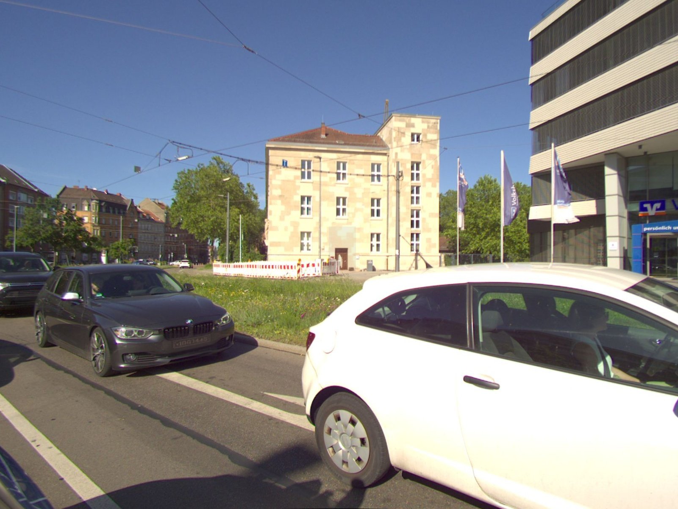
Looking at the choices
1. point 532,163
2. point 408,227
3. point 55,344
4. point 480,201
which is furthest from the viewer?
point 480,201

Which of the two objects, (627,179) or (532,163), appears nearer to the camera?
(627,179)

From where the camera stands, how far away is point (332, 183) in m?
42.7

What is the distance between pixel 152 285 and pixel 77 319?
6.34 ft

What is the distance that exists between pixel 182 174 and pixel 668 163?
61.9m

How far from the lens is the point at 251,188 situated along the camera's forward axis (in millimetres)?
69338

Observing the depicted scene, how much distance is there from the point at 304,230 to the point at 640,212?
27.4m

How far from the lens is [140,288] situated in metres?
7.52

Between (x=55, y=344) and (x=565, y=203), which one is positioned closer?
(x=55, y=344)

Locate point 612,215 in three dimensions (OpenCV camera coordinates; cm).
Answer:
(1839, -254, 2838)

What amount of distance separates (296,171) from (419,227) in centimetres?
1348

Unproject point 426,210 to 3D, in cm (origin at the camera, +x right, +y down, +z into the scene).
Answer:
(889, -434, 4276)

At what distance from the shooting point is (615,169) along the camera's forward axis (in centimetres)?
2809

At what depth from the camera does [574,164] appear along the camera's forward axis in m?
31.6

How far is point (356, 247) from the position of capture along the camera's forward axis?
42980 millimetres

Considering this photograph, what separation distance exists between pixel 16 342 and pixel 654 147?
109 feet

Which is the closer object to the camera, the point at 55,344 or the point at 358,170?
the point at 55,344

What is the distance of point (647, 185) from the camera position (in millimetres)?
28771

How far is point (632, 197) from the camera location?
29012 millimetres

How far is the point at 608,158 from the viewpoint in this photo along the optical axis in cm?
2836

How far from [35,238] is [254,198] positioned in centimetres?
3305

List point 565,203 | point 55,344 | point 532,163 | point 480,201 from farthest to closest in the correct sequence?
point 480,201, point 532,163, point 565,203, point 55,344

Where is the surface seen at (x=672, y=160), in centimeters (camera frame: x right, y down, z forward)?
(2209, -604, 2797)
